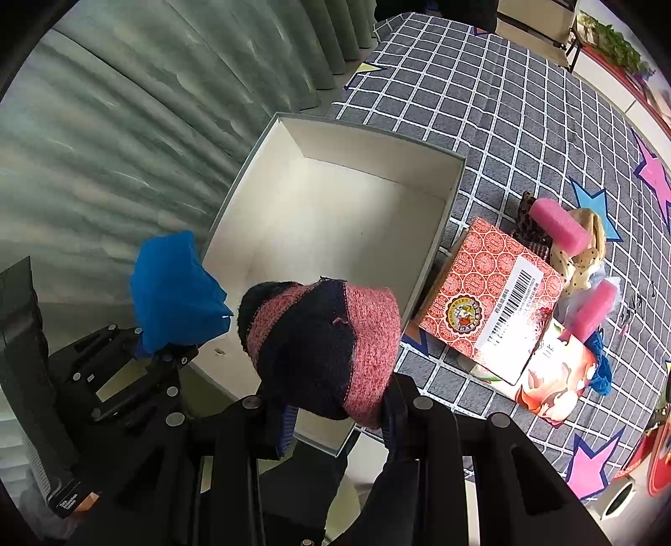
Depth estimate for the spot at pixel column 225, row 128, please. Use centimeters. Leave out the unit. -> 66.1
Tell me whether the spot at pixel column 160, row 386 is closer to the camera than the spot at pixel column 407, row 238. Return a boolean. -> true
How far from the camera would you say the spot at pixel column 235, row 347 is (centimeters)? Leave out the unit. -> 32.1
